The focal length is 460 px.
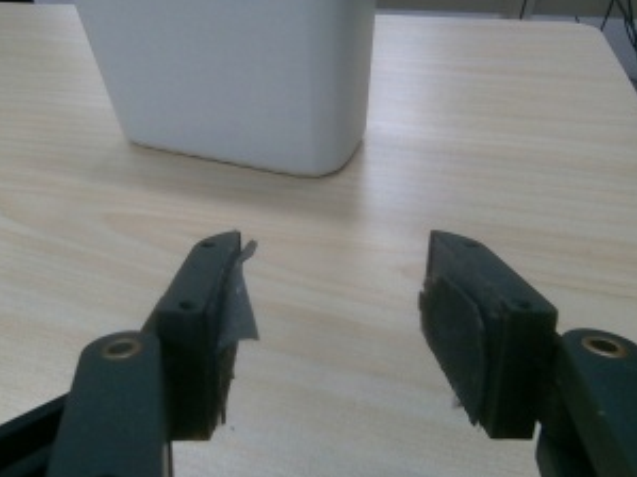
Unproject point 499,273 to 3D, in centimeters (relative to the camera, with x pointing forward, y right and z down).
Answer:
(8.0, 3.1, 0.6)

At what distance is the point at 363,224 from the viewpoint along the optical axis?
0.220 metres

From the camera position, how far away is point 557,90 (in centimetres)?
32.3

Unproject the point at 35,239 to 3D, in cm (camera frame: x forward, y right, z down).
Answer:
(21.3, -13.5, 0.1)

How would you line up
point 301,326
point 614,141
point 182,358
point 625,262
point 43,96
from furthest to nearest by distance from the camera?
point 43,96 → point 614,141 → point 625,262 → point 301,326 → point 182,358

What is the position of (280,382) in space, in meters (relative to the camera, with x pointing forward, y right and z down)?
(0.159, -0.013, 0.049)

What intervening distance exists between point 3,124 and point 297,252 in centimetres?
24.0

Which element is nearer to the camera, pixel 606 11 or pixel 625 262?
pixel 625 262

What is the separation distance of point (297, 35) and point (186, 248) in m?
0.104

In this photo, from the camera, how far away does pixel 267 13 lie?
0.189 metres

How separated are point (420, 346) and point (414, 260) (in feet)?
0.144

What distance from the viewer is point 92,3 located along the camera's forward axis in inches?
8.40

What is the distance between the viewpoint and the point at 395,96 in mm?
318

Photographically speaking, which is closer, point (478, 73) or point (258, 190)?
point (258, 190)

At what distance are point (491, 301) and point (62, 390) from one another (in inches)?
5.81

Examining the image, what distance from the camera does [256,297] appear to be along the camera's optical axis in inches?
7.37

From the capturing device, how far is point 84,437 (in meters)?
0.050

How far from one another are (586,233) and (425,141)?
0.100 m

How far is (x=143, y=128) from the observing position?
261mm

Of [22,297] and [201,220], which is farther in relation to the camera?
[201,220]

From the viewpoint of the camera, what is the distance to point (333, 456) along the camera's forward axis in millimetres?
141

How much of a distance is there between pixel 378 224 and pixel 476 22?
30.9 centimetres

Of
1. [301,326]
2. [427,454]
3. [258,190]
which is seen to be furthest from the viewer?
[258,190]
